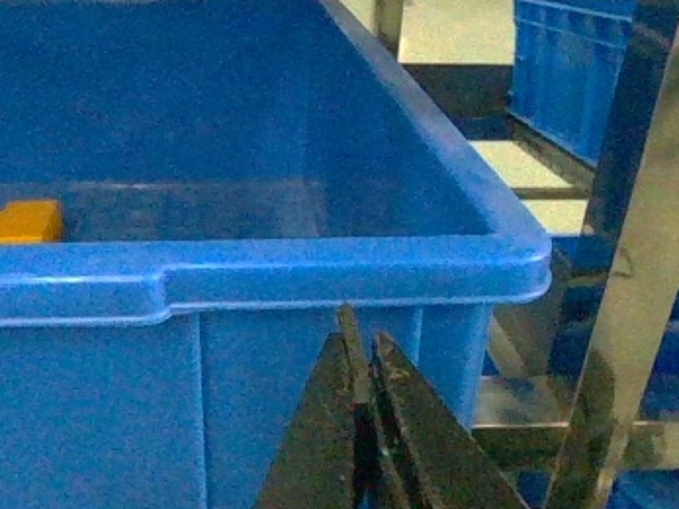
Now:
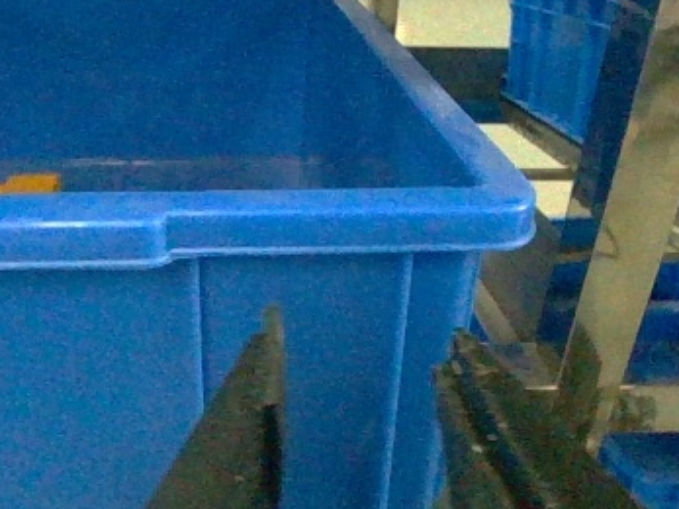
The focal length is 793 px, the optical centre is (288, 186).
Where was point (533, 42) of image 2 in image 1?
[538, 59]
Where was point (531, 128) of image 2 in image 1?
[536, 146]
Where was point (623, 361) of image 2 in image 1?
[637, 396]
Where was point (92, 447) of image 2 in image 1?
[90, 504]
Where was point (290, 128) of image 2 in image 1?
[293, 150]
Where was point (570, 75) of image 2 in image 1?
[576, 93]
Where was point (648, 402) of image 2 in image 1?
[663, 439]
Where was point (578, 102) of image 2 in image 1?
[585, 121]
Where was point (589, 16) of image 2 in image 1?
[596, 34]
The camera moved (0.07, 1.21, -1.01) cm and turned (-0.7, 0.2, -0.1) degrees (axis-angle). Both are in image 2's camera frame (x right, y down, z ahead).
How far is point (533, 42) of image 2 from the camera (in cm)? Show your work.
In image 1: (538, 59)
Lens distortion: small
Corrected for the turn = (538, 59) rotated by (0.7, -0.2, 0.1) degrees = (536, 50)
Disparity in y = 50 - 42 = 8 px, too small to triangulate
Depth ≈ 102.5 cm
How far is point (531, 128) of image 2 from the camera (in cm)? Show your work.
In image 1: (536, 146)
Lens distortion: small
Corrected for the turn = (536, 146) rotated by (0.7, -0.2, 0.1) degrees = (533, 137)
Disparity in y = 137 - 128 = 9 px, too small to triangulate
Depth ≈ 104.1 cm
